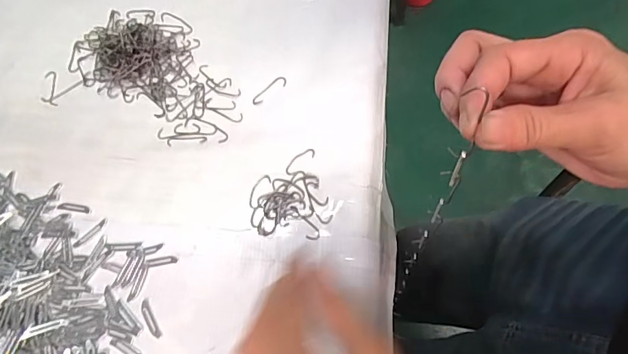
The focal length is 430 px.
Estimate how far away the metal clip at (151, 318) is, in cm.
33.7
